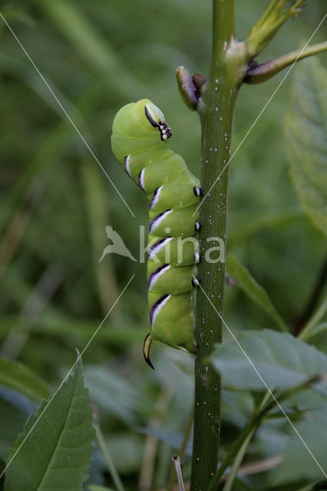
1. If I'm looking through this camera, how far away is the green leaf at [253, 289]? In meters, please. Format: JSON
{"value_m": 0.245}
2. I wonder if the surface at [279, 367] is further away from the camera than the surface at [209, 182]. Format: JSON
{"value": false}
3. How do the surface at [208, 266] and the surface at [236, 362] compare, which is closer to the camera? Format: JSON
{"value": "surface at [236, 362]"}
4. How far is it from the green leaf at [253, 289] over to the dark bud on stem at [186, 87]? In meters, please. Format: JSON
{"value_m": 0.070}
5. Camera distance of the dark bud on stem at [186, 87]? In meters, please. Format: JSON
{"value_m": 0.218}
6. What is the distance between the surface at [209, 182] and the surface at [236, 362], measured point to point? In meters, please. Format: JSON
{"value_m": 0.059}
